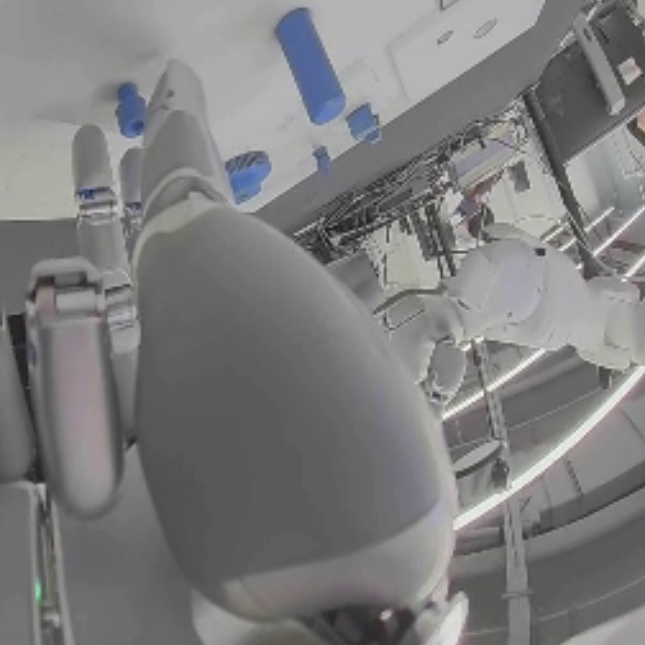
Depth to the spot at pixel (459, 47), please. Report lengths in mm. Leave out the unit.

242

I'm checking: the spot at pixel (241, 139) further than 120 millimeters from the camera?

Yes

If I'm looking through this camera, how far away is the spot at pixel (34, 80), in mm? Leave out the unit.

79

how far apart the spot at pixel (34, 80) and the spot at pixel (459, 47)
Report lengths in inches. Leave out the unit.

11.7

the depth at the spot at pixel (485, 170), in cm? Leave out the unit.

96.4

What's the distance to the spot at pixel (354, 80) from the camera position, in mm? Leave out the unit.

215

